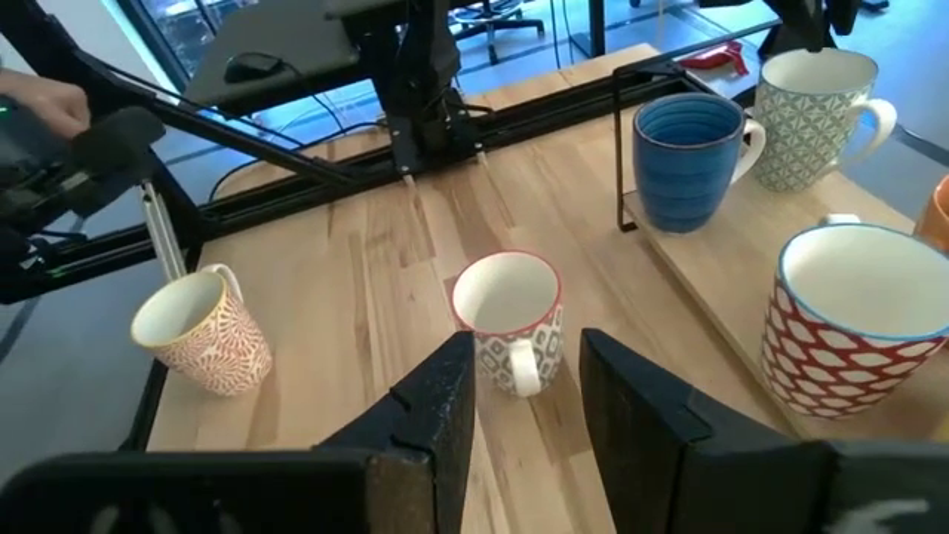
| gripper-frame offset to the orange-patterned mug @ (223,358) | left 24.7 cm; down 17.4 cm; forward 28.2 cm |
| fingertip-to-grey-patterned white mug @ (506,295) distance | 29.4 cm |
